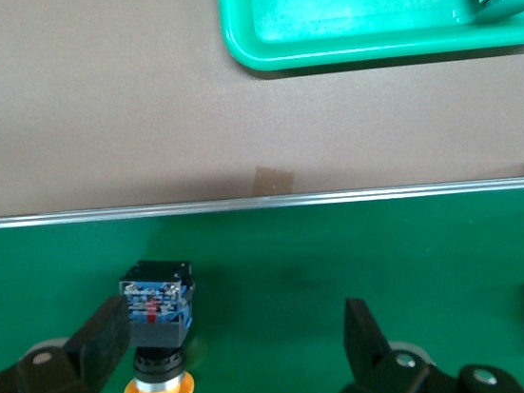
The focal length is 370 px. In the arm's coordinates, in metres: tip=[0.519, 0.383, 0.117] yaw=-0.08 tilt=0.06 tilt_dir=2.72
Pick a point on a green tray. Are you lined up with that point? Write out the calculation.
Green tray: pixel (297, 4)
Going straight down, the gripper lands at: (250, 265)
Gap right in the picture ≈ 0.032 m
Gap up in the picture ≈ 0.170 m
Picture right, in the arm's axes = (cos(yaw), sin(yaw)) = (cos(-0.08), sin(-0.08)) = (0.997, -0.080)
Picture up, in the arm's axes = (-sin(yaw), cos(yaw)) = (0.080, 0.997)
Move = gap right × picture right + gap up × picture up = 0.032 × (0.997, -0.080) + 0.170 × (0.080, 0.997) = (0.046, 0.167) m
New position = tip + move = (0.519, 0.383) + (0.046, 0.167) = (0.565, 0.550) m
Length of the move = √(0.046² + 0.167²) = 0.173 m
Lined up (within 0.02 m)? 0.173 ≥ 0.02, so no
